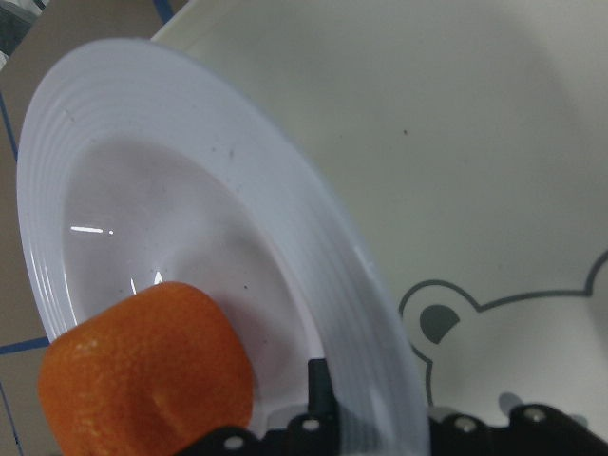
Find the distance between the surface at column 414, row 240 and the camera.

0.172 meters

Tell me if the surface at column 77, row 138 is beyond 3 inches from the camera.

Yep

